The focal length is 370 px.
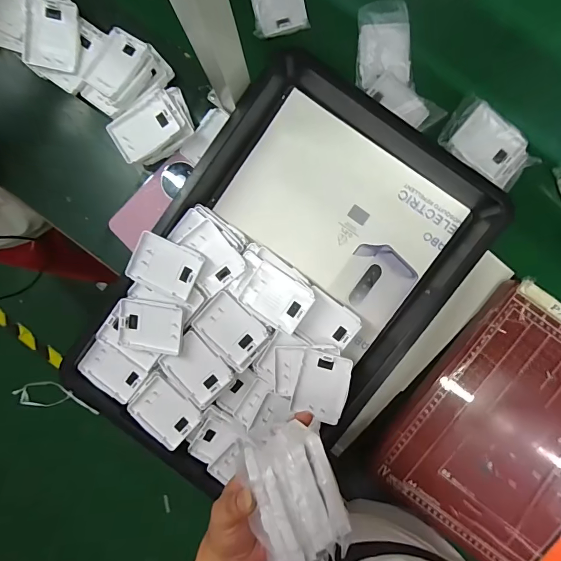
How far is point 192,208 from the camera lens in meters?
0.507

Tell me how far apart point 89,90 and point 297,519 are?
58.9 cm

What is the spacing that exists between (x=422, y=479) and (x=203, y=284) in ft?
1.324

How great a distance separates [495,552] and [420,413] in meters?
0.217

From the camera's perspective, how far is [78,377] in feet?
1.752

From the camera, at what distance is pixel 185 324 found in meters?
0.507

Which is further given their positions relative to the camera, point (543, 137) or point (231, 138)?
point (543, 137)

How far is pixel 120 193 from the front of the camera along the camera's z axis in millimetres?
651

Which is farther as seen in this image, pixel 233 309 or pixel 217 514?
pixel 233 309

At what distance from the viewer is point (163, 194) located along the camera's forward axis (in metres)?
0.548

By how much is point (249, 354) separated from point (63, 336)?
130.9 cm

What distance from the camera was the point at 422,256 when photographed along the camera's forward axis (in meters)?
0.537

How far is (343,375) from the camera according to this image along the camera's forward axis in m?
0.489

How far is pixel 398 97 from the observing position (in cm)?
53.3

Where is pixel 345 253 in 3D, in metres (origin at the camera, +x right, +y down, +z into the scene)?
(0.095, -0.039, 0.545)

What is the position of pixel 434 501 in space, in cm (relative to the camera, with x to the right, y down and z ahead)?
(21.2, 30.4, 51.3)

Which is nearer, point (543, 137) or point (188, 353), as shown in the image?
point (188, 353)

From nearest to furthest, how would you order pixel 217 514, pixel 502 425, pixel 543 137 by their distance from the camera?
pixel 217 514
pixel 502 425
pixel 543 137

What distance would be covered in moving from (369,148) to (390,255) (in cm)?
15.5

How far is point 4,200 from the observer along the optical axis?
689mm

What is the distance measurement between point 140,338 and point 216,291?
0.406ft

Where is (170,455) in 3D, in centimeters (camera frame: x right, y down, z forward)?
(-15.3, 24.3, 52.0)

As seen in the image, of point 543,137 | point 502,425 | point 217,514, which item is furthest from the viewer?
point 543,137
